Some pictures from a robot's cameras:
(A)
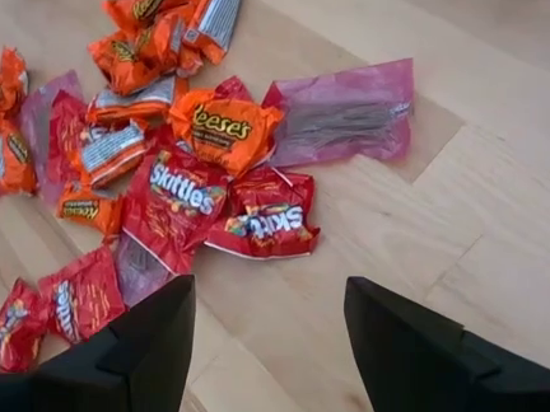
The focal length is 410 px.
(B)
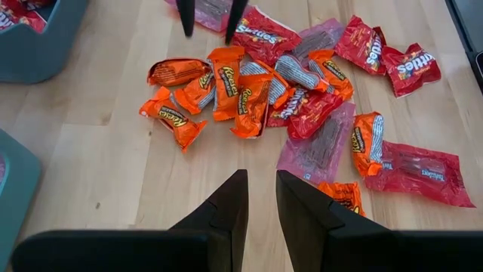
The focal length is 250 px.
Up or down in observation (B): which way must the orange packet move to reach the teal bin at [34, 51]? up
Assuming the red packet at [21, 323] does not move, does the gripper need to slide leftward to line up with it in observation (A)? Yes
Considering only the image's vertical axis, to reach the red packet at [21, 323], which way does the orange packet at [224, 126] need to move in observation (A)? down
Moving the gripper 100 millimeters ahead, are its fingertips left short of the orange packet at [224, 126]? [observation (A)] Yes
